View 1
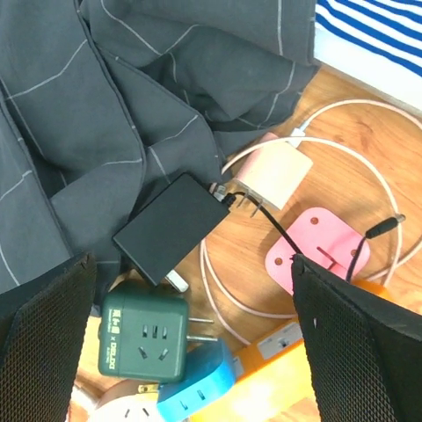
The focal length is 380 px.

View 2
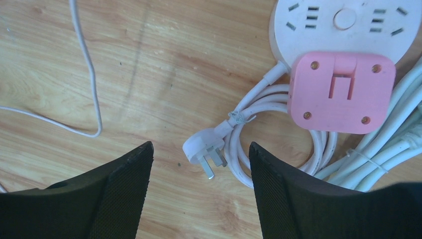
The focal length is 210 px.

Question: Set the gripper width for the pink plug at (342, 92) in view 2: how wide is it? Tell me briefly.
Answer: Somewhere near 2.6 inches.

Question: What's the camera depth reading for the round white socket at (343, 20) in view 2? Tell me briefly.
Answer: 6.1 inches.

